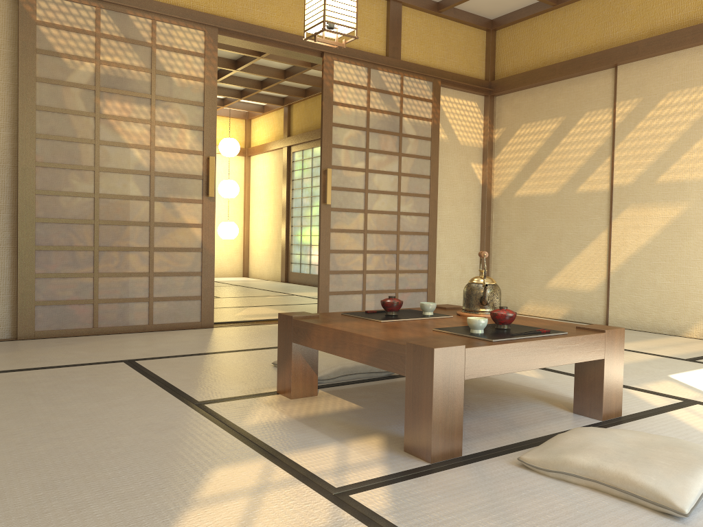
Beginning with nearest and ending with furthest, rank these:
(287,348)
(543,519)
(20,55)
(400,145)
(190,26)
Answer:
1. (543,519)
2. (287,348)
3. (20,55)
4. (190,26)
5. (400,145)

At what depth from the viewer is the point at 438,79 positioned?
582 centimetres

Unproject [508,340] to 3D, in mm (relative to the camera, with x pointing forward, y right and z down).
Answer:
(2071, 534, 260)

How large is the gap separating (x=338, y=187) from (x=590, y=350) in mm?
3289

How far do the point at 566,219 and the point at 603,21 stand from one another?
1740 millimetres

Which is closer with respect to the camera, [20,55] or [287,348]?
[287,348]

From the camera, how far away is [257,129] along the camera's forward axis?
1094 cm

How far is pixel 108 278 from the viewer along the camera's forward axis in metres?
4.20

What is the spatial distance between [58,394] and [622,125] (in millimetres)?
4706

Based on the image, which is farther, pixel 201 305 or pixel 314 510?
pixel 201 305

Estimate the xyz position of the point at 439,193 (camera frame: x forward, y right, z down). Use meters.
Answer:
(6.04, 0.88, -0.69)

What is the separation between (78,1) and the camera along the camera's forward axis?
13.2ft

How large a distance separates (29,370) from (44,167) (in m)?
1.55

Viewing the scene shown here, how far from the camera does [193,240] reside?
4535 mm

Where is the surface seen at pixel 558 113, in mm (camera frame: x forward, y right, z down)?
(5708, 1941, -1406)

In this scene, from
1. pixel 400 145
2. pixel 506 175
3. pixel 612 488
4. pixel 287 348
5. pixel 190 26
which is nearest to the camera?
pixel 612 488

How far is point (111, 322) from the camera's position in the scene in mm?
4227

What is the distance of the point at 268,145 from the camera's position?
34.2 feet

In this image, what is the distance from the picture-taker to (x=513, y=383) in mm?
2925

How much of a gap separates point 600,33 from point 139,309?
447cm

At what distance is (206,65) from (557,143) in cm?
326

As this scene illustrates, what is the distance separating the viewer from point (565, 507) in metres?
1.54

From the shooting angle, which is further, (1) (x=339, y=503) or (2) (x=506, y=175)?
(2) (x=506, y=175)
